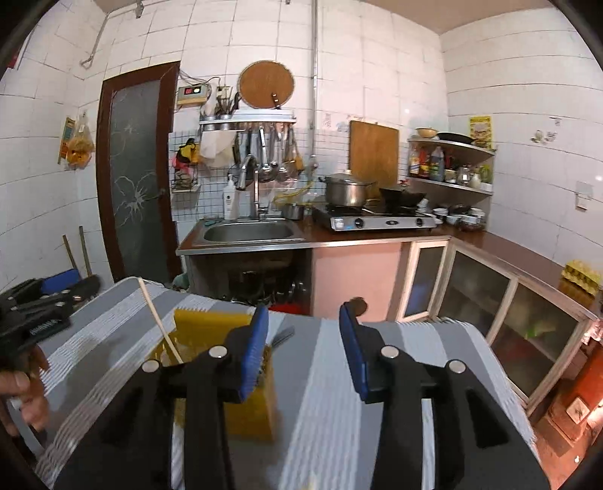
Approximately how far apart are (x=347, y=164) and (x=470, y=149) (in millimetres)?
979

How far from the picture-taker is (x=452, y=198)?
1.745 metres

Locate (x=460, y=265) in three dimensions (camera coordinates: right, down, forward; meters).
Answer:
(0.987, 0.111, 1.202)

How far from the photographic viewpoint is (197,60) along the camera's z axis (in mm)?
1046

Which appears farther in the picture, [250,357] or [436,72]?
[436,72]

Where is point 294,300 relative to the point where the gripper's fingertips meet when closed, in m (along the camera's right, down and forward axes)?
(-0.043, 0.289, 1.270)

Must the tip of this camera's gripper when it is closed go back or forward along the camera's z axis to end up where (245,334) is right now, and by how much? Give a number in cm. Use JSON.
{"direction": "back", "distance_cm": 3.9}

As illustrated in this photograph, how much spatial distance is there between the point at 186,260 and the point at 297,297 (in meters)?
0.689

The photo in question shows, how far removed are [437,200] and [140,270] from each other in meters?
2.507

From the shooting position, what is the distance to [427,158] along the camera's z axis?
1.557 m

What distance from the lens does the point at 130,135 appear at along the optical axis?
111.9 cm

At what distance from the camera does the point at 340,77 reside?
1314 mm

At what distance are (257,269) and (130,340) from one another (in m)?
0.760

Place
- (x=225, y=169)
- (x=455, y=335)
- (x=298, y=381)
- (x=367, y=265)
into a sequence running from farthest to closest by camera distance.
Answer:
(x=225, y=169) > (x=367, y=265) > (x=455, y=335) > (x=298, y=381)

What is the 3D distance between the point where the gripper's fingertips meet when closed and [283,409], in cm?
26.2

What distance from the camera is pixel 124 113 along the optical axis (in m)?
1.045

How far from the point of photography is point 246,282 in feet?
4.801

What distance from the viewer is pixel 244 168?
110.9 centimetres

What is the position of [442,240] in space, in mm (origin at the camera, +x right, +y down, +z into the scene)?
(865, -45, 1247)

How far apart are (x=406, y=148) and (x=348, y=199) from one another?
2.922 feet

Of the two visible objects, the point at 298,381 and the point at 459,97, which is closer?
the point at 298,381

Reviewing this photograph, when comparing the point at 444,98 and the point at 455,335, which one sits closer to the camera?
the point at 455,335

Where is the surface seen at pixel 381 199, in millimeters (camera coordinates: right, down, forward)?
(571, -347, 1576)

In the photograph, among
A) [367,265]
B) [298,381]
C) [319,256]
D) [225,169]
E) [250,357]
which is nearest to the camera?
[250,357]

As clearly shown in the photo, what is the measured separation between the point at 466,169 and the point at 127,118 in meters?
2.447

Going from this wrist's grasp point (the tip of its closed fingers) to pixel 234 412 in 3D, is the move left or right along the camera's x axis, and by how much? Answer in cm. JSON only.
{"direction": "left", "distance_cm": 7.6}

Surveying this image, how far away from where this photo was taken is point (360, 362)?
76mm
